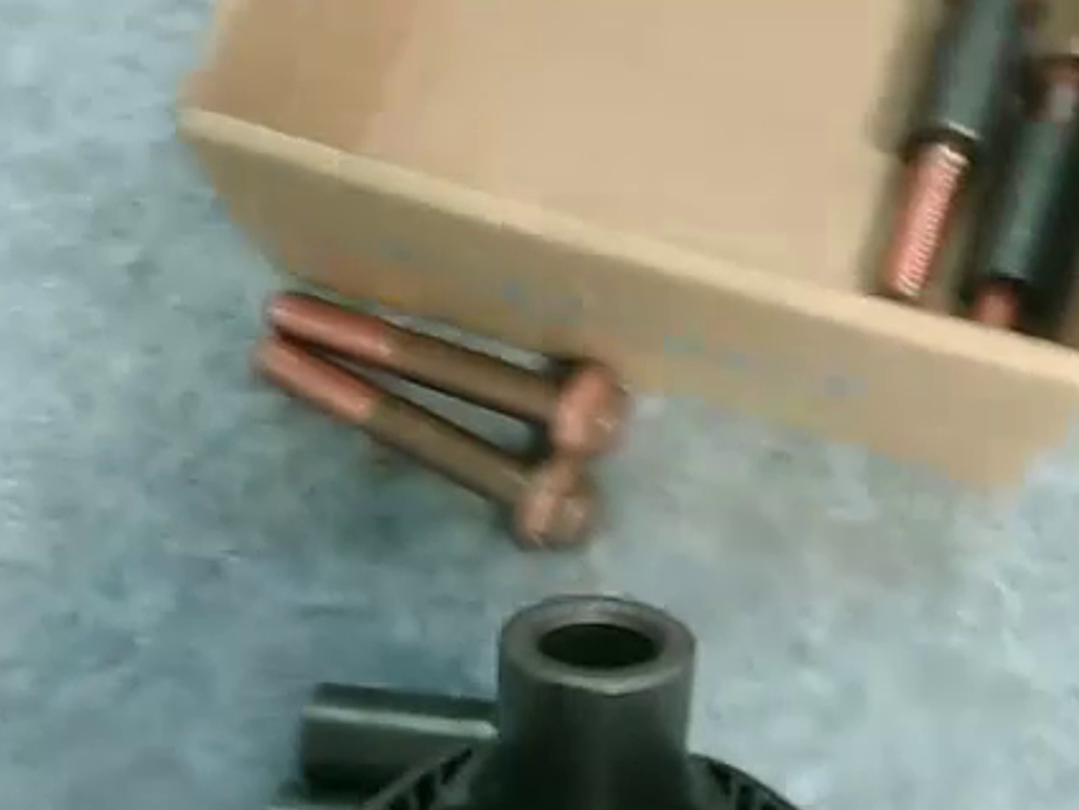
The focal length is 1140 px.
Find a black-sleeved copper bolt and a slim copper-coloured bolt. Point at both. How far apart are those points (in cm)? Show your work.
Black-sleeved copper bolt: pixel (993, 1), depth: about 22.2 cm
Slim copper-coloured bolt: pixel (581, 406), depth: about 20.9 cm
Offset in the image plane: about 11.2 cm
Depth offset = 22.2 - 20.9 = 1.3 cm
Distance = sqrt(offset in the image plane^2 + depth offset^2) = sqrt(11.2^2 + 1.3^2) = 11.3 cm
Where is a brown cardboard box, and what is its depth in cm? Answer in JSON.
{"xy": [609, 154], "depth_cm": 23.6}
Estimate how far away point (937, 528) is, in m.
0.217
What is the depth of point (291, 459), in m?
0.227
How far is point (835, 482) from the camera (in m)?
0.220
